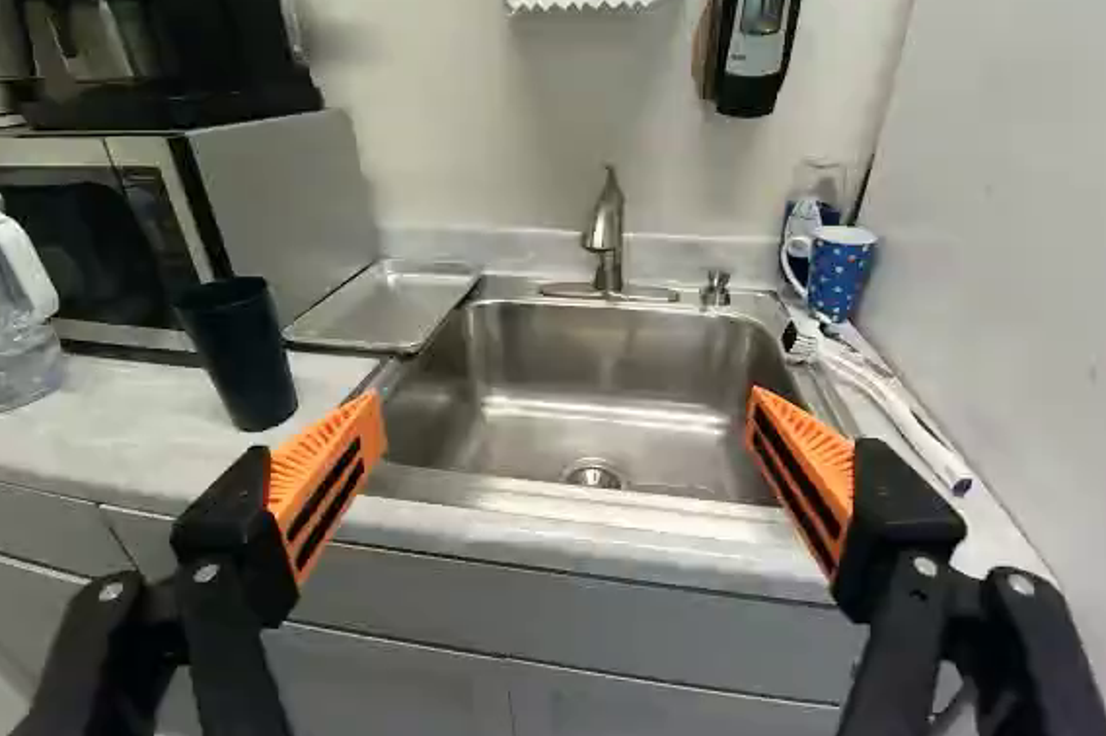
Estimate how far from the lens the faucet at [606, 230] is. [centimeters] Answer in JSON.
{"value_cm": 80.1}
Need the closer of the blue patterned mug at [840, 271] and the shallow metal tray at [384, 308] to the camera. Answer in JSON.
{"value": "blue patterned mug"}
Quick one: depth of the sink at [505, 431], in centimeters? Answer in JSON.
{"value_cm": 84.3}
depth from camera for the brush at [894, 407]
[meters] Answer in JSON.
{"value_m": 0.549}
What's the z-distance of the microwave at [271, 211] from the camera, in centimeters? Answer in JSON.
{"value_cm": 66.9}
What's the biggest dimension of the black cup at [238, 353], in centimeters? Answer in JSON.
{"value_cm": 17.7}
